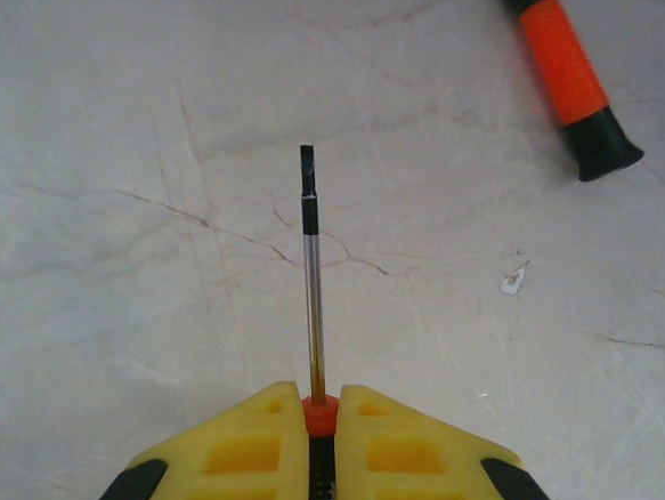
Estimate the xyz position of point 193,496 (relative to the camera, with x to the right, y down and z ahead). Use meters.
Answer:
(-0.018, 0.031, 0.057)

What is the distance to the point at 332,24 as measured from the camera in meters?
0.118

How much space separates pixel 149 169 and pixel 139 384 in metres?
0.057

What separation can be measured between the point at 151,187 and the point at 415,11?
0.279 ft

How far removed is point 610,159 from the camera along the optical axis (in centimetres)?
11.8

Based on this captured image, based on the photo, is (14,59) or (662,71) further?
(662,71)

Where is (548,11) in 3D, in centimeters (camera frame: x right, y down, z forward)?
(5.5, -6.1, 11.5)

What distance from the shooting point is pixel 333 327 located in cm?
12.5

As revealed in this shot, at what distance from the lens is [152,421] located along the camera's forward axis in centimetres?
12.0

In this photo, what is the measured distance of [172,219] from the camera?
4.60 inches

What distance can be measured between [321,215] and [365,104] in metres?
0.032

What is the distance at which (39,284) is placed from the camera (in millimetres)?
114

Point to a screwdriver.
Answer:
(311, 265)

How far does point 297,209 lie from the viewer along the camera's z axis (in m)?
0.121

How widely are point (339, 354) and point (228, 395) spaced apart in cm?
3.2

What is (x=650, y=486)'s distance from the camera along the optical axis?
14.1 centimetres

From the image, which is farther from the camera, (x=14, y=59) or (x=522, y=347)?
(x=522, y=347)
